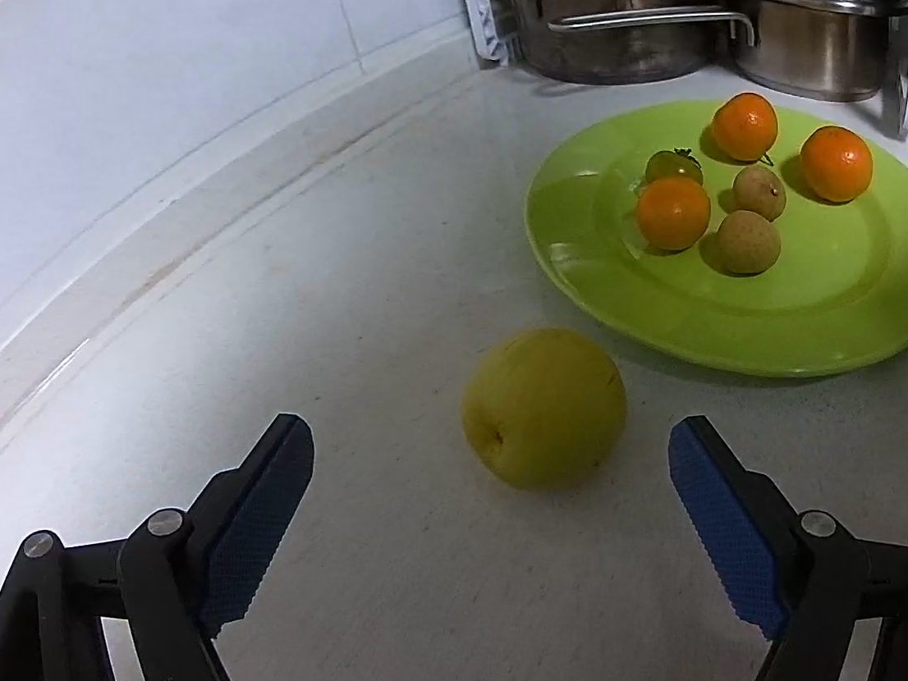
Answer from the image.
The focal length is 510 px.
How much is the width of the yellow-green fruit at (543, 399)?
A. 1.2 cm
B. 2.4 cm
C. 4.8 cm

C. 4.8 cm

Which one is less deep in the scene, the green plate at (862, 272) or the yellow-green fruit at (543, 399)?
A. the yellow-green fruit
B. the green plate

A. the yellow-green fruit

